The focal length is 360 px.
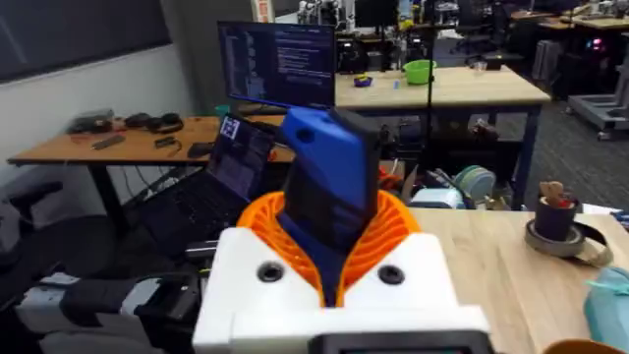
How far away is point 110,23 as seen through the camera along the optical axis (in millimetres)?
2560

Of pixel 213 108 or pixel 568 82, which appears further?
pixel 568 82

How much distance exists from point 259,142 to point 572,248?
2.526 ft

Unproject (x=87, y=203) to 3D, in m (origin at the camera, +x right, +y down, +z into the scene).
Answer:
(-1.525, 0.206, 2.370)

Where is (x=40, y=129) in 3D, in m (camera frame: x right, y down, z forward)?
(-1.598, -0.245, 2.061)

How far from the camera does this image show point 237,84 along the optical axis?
1.721m

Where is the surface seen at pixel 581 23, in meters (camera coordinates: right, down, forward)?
(2.952, -1.675, 4.032)

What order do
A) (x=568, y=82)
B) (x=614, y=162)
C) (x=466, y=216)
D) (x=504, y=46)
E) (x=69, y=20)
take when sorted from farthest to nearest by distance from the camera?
(x=504, y=46), (x=568, y=82), (x=614, y=162), (x=69, y=20), (x=466, y=216)

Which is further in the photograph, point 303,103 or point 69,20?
point 69,20

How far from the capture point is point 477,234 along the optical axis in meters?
0.798

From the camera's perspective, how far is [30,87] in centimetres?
201.4

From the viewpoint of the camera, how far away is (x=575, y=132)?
11.064 ft

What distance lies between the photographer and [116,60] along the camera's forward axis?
2594 mm

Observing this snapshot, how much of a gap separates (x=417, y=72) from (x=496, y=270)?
1.927 metres

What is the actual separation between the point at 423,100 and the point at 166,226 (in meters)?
1.645

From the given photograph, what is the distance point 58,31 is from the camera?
2.179 m

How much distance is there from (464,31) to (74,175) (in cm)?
615.9

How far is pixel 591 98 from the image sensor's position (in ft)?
12.097

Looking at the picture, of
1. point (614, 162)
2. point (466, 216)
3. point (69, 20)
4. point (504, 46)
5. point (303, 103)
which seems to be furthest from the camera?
point (504, 46)

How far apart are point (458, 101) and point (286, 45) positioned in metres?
1.081

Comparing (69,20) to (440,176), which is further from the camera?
(69,20)

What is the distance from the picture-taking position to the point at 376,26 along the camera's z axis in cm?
472.0

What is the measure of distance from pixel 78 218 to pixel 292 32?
1.339 meters
